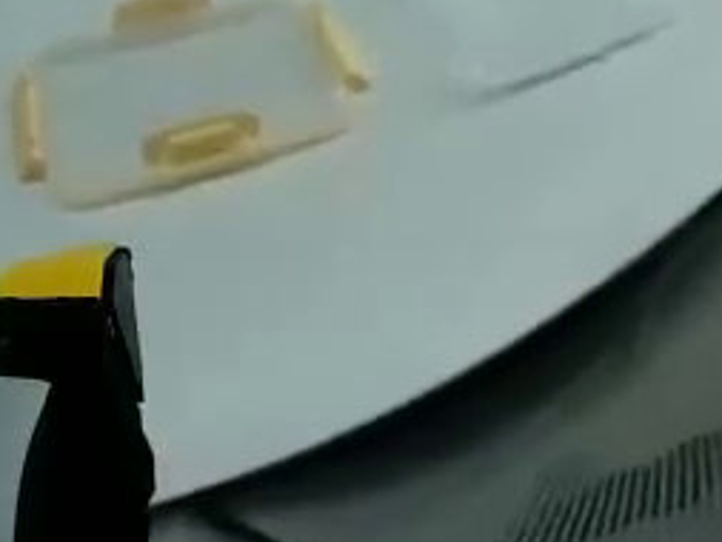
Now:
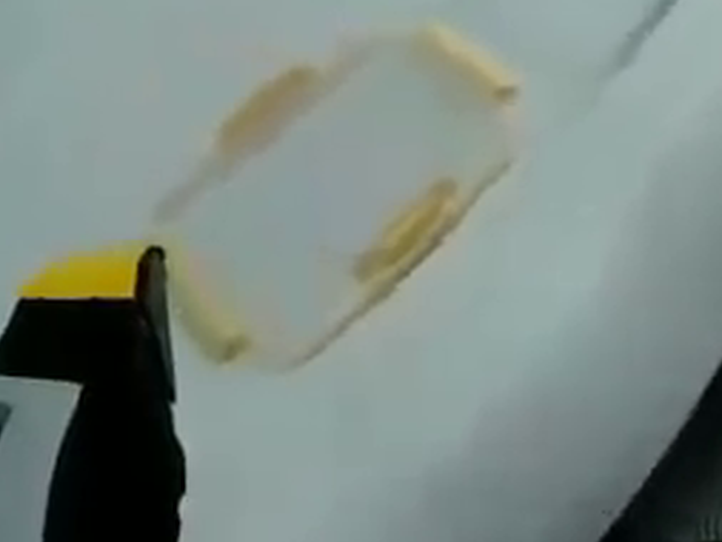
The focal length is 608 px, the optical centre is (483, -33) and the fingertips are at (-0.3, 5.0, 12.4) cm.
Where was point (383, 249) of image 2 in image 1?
[169, 144]
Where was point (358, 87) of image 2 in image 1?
[241, 31]
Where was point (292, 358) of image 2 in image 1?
[72, 201]
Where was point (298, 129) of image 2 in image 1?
[177, 45]
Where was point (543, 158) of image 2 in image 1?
[371, 145]
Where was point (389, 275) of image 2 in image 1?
[176, 173]
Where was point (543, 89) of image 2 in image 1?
[404, 94]
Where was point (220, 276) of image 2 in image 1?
[54, 116]
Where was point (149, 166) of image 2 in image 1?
[53, 19]
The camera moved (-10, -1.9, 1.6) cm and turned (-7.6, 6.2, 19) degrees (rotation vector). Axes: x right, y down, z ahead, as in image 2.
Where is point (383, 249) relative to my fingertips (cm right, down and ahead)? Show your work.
In image 1: (169, 144)
Lens distortion: too large to triangulate
Depth ≈ 22.6 cm
Right of the camera ≈ -4.1 cm
Down from the camera ≈ 11.5 cm
Offset = (right, down, depth) - fingertips = (-4.1, 11.5, 22.6) - (-0.3, 5.0, 12.4) = (-3.8, 6.5, 10.2) cm
Is that point where the fingertips would close? no
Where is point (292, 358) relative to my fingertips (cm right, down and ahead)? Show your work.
In image 1: (72, 201)
Lens distortion: too large to triangulate
Depth ≈ 21.1 cm
Right of the camera ≈ -8.2 cm
Down from the camera ≈ 16.7 cm
Offset = (right, down, depth) - fingertips = (-8.2, 16.7, 21.1) - (-0.3, 5.0, 12.4) = (-7.9, 11.7, 8.7) cm
Is that point where the fingertips would close? no
